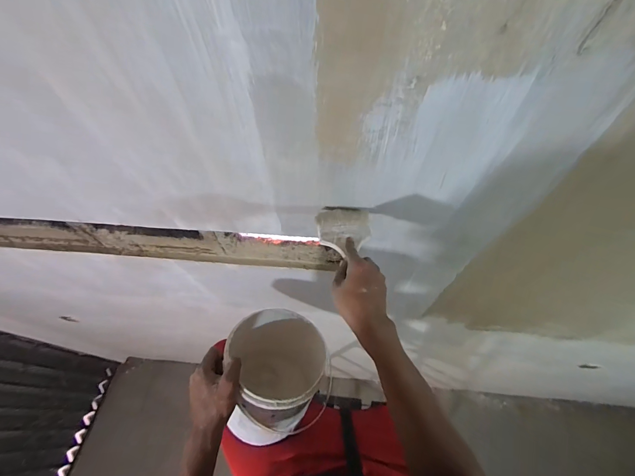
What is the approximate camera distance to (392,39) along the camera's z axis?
13.08 inches

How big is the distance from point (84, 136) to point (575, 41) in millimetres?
675

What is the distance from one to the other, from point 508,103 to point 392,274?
0.52m

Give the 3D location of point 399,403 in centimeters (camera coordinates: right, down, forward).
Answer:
(10.7, 21.6, 40.2)

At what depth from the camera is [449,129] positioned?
42.8 centimetres

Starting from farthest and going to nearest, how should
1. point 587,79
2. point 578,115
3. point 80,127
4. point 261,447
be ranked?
point 261,447 → point 80,127 → point 578,115 → point 587,79

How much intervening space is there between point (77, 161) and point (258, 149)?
1.207 ft

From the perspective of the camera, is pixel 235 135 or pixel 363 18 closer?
pixel 363 18

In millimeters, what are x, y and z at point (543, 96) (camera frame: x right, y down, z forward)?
(274, -172, 374)

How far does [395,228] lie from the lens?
65.7cm

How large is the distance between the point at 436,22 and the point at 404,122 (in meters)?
0.13

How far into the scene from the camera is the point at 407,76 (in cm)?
36.7

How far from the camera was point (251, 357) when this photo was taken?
0.67 meters

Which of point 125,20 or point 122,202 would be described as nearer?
point 125,20

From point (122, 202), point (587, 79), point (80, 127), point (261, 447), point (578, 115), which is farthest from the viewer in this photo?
point (122, 202)

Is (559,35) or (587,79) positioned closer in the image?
(559,35)

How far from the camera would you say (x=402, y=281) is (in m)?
0.88

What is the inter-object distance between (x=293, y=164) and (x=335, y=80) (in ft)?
0.54

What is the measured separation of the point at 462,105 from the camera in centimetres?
39.4

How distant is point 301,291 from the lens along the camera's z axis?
3.301 ft

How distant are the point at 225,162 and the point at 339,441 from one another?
0.55 metres

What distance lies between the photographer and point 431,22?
1.038 ft

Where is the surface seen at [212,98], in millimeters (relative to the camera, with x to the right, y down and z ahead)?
(-142, -189, 416)
